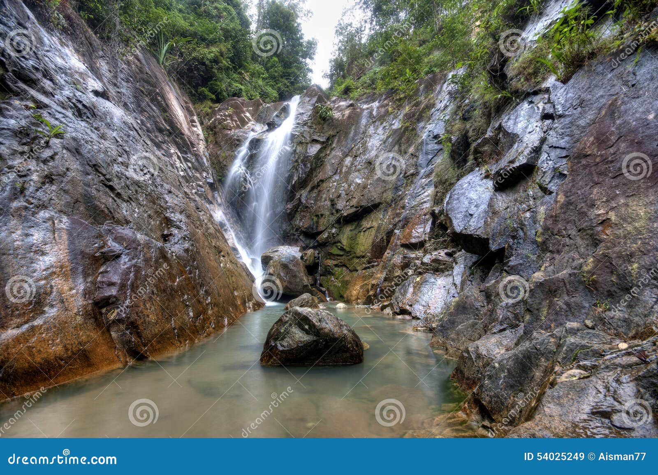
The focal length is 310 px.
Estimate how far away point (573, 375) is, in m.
2.133
